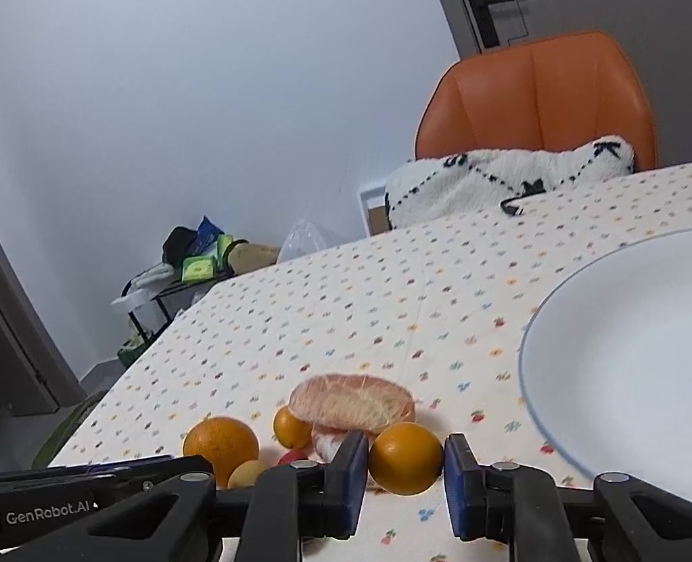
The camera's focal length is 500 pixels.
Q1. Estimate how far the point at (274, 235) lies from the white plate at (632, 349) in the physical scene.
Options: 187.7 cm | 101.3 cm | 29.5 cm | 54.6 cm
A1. 187.7 cm

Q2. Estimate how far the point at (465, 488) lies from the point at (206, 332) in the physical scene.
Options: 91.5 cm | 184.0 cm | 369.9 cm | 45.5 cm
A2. 45.5 cm

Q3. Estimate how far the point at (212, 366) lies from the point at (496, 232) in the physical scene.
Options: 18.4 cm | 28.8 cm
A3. 28.8 cm

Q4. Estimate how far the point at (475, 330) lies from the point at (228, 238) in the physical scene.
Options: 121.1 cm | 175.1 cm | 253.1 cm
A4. 175.1 cm

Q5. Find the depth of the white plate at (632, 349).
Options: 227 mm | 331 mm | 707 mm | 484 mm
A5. 227 mm

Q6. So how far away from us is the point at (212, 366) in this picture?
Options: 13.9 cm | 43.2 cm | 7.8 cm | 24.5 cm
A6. 43.2 cm

